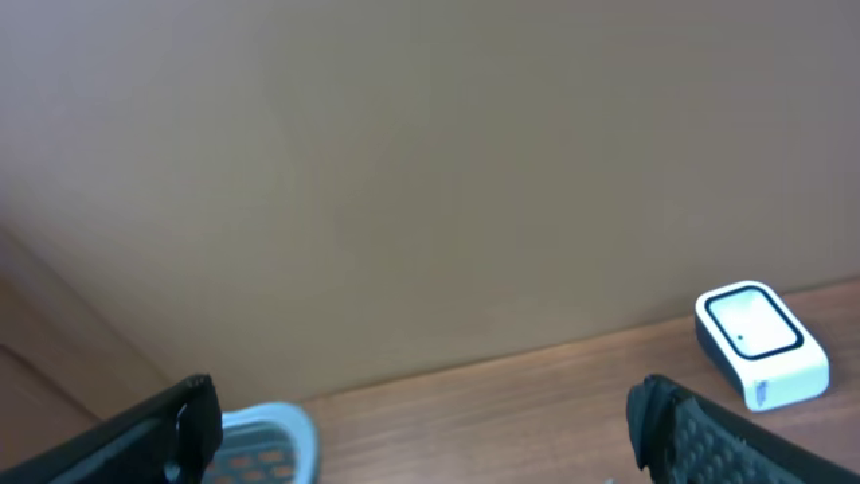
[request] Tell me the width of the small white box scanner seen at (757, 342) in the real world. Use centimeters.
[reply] 10 cm
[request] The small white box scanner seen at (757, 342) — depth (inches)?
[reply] 20 in
